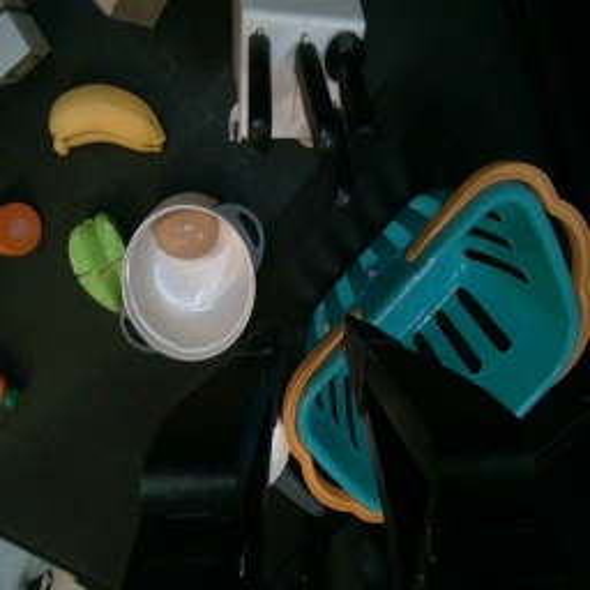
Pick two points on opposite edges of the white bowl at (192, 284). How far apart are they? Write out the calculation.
Real size: about 11.4 cm
Edges: (122, 266), (254, 288)
Size in pixels = sqrt((254 - 122)^2 + (288 - 266)^2) = 134 px
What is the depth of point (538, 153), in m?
0.396
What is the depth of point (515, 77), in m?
0.363
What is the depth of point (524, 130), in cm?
38.4
